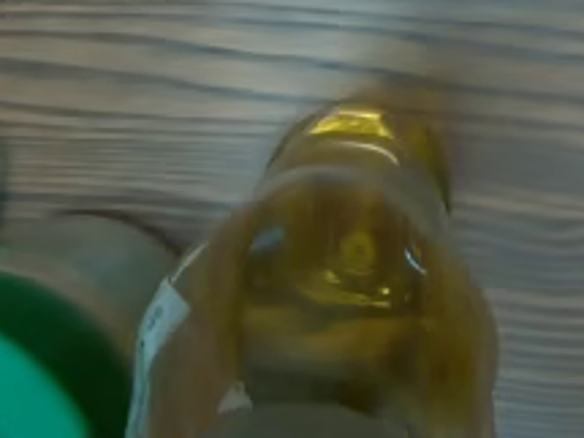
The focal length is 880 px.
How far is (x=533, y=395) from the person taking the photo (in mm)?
223

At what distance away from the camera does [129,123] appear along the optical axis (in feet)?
0.741

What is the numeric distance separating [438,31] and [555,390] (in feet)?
0.310

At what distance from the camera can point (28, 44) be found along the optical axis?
0.226 m

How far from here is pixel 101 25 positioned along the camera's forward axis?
22.2 cm

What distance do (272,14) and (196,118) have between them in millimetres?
32

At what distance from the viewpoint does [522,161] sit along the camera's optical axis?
0.212m

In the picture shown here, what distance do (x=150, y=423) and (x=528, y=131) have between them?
0.473 feet

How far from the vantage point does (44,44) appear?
225 millimetres

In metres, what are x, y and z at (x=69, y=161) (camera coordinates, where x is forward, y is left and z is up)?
(0.231, 0.057, 0.015)

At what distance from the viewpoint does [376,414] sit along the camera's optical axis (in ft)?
0.286

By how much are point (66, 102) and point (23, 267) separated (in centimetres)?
6.3

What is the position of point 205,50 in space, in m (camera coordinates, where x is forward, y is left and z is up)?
(0.219, 0.021, 0.042)

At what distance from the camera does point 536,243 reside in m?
0.215

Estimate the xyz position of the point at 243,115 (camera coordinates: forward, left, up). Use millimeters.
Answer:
(221, 12, 26)

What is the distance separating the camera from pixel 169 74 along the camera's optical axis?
222 mm

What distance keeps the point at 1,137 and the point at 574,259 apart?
15.0cm
